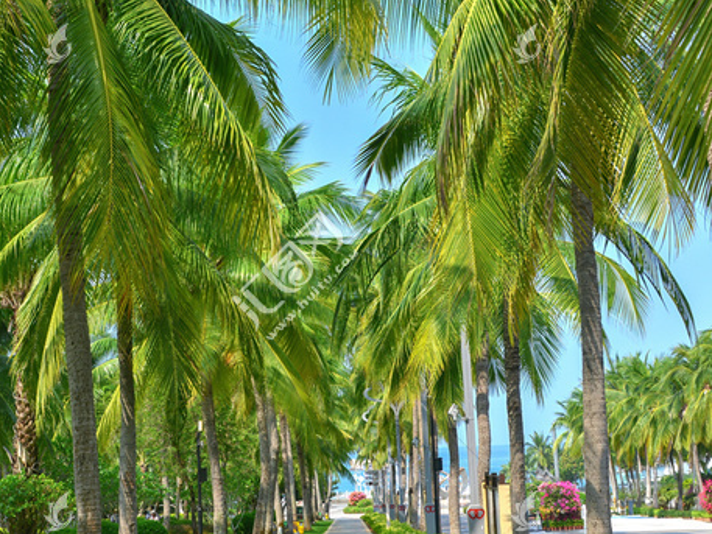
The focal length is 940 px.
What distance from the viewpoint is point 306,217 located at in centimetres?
2537

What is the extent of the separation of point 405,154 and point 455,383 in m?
11.9

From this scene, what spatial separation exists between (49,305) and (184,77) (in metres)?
8.25

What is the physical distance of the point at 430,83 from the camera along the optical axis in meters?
12.2

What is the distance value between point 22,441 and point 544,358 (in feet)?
40.8

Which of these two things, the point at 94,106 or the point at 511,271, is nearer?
the point at 94,106

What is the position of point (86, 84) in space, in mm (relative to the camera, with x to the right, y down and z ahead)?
(-2274, -1536, 7824)

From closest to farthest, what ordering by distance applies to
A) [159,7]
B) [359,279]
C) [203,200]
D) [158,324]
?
1. [159,7]
2. [158,324]
3. [203,200]
4. [359,279]

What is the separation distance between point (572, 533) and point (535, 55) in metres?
42.6

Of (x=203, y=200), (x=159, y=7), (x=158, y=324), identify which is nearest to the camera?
(x=159, y=7)

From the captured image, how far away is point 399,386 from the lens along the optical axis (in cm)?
2334

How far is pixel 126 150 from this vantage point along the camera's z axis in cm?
745

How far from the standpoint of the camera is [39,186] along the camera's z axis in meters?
15.4

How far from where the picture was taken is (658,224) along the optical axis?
364 inches

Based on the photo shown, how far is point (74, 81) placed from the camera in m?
7.99

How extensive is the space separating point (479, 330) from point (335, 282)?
29.8 feet

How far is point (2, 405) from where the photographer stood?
30.8 m

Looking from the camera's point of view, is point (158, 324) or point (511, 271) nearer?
point (511, 271)

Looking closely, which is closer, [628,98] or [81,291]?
[628,98]

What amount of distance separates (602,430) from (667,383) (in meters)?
71.5

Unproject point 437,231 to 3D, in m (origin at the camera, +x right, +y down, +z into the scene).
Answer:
(0.70, -0.31, 8.35)

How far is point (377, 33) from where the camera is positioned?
401 inches

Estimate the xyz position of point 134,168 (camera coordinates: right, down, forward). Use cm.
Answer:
(-178, -79, 745)
